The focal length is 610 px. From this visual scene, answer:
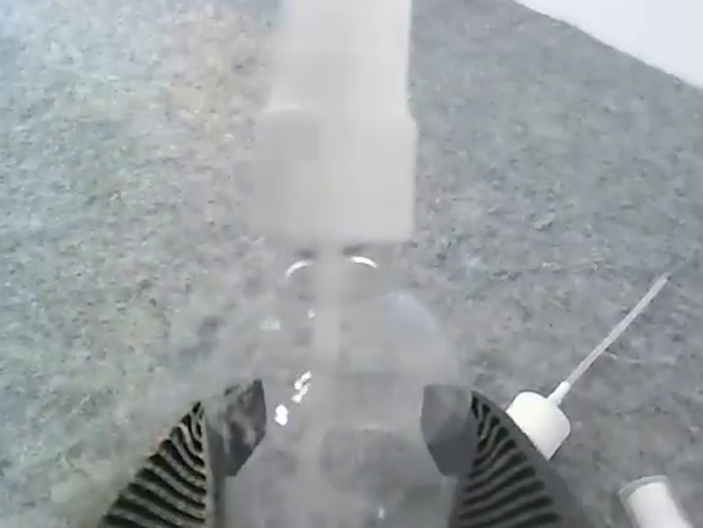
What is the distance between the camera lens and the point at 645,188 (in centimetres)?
31.0

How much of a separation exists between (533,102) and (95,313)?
254mm

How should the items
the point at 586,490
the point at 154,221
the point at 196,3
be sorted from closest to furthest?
the point at 586,490
the point at 154,221
the point at 196,3

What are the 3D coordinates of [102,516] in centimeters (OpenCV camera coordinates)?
(-3.4, 3.4, 8.5)

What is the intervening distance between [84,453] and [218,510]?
0.511 ft

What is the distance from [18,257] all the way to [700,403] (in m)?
0.293

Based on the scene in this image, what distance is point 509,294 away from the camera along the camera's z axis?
0.271 metres

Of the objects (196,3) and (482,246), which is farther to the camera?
(196,3)

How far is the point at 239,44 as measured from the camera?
370 millimetres

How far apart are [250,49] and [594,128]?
20.3 cm

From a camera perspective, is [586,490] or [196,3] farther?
[196,3]

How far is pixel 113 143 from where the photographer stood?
0.318 metres

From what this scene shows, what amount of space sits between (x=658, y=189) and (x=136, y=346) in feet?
0.854

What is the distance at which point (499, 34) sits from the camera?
0.390m

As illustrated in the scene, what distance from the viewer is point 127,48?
36.4 centimetres

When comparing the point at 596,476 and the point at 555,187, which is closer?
the point at 596,476

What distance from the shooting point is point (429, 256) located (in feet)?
0.925

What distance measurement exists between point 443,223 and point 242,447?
0.669 feet

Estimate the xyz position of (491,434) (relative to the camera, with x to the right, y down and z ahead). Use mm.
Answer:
(25, 31, 109)

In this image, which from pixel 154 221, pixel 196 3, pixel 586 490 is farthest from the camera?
pixel 196 3

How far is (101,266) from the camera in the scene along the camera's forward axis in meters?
0.273

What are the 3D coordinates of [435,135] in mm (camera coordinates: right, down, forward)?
(46, -69, 330)

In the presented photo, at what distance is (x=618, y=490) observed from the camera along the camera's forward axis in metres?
0.219
